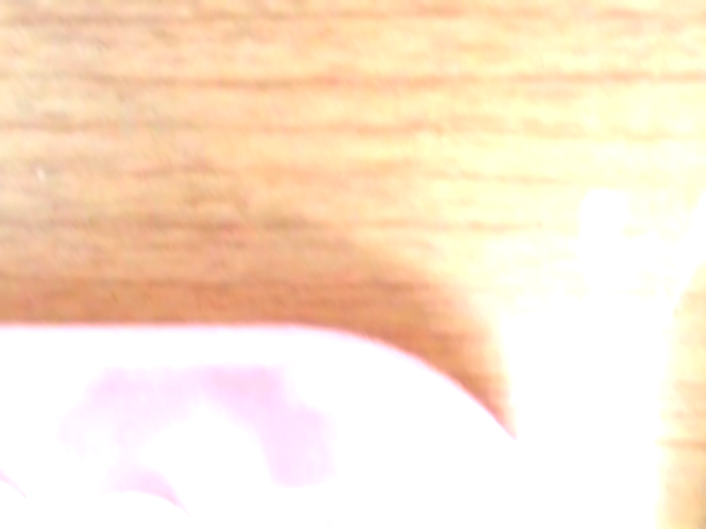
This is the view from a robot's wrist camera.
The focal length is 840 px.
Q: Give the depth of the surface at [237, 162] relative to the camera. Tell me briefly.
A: Roughly 9.8 centimeters from the viewpoint.
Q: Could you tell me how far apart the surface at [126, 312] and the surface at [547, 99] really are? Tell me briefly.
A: The distance is about 5.6 centimeters.
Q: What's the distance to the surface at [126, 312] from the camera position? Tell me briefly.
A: About 10.3 centimeters.
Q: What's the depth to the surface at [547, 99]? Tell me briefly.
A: Looks like 9.6 centimeters.
